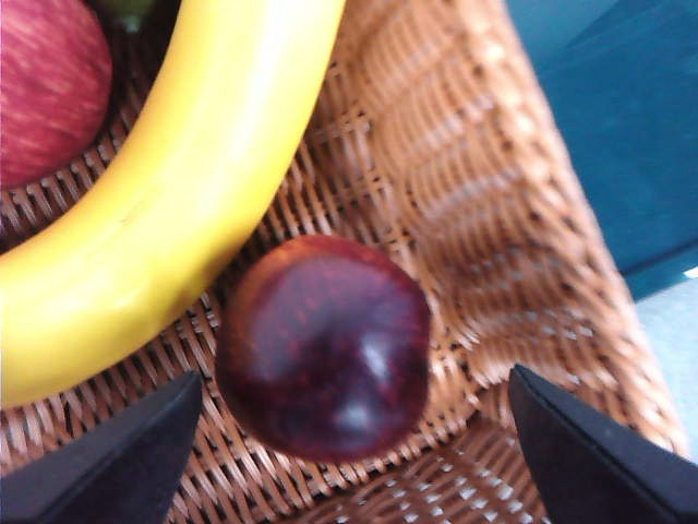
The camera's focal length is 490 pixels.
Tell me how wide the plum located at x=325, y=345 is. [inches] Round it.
I'd say 2 inches.
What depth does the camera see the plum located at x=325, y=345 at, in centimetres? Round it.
That's 11 centimetres.
